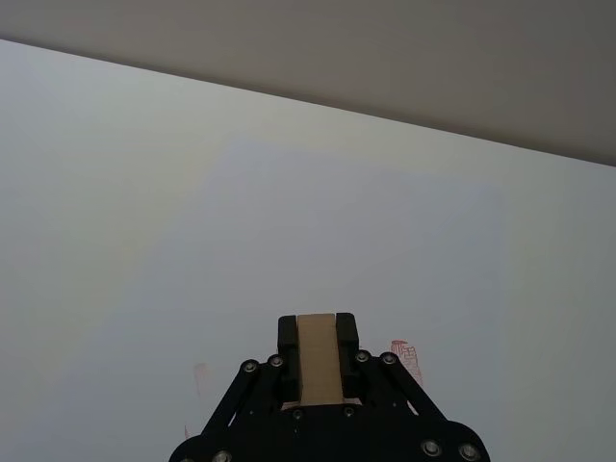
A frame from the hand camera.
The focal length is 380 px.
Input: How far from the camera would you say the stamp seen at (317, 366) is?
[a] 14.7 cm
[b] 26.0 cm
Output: a
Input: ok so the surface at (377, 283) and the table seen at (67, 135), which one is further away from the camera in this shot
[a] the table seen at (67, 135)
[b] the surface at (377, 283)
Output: a
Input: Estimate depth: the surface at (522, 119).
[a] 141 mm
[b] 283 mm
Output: b
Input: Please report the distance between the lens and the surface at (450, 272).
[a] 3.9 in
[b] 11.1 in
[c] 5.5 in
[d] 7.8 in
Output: d
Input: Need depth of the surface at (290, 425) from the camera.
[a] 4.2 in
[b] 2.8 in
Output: a
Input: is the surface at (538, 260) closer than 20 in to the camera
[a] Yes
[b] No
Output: a
